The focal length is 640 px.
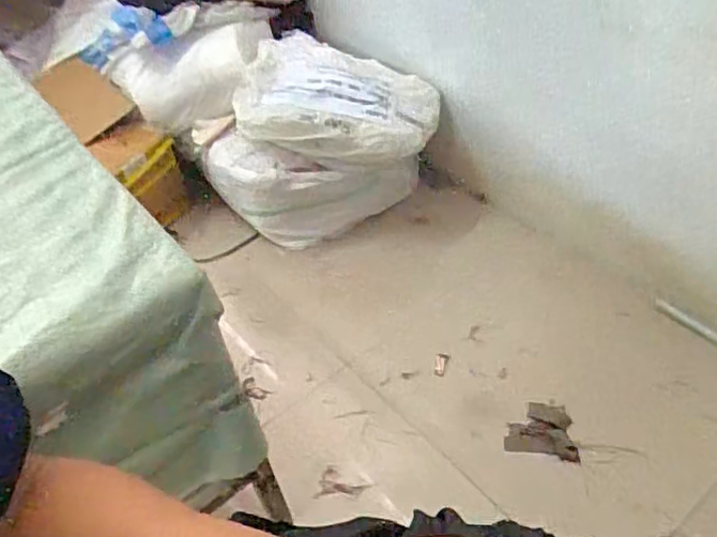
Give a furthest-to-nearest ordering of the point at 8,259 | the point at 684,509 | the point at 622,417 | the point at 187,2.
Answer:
the point at 187,2 → the point at 622,417 → the point at 684,509 → the point at 8,259

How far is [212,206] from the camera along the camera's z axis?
1.442 meters

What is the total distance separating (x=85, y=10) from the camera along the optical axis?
1.386 meters

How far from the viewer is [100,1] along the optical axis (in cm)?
136.8

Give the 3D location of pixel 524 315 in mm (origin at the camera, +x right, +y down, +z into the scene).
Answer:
(341, 95, 1310)

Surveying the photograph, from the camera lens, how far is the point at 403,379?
3.952 feet

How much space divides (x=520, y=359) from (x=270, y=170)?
2.050ft

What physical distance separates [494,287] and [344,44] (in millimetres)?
671

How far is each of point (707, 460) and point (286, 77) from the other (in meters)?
1.008

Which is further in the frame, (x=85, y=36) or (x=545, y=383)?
(x=85, y=36)

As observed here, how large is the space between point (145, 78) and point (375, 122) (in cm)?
48.1

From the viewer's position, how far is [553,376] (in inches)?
46.45

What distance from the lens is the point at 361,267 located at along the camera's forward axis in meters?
1.439

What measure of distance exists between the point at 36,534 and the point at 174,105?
1132 millimetres

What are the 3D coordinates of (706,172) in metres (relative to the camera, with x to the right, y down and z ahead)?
(0.595, -0.164, 1.094)

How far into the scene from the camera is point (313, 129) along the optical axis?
1254 mm

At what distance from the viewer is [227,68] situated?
4.123ft

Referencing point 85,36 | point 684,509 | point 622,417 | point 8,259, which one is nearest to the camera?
point 8,259

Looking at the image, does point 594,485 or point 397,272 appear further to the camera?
point 397,272

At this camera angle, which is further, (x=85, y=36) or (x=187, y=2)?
(x=85, y=36)

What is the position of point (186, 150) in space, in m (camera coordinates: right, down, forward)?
(-0.370, -0.255, 1.378)

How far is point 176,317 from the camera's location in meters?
0.618

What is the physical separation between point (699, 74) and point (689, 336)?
482 mm
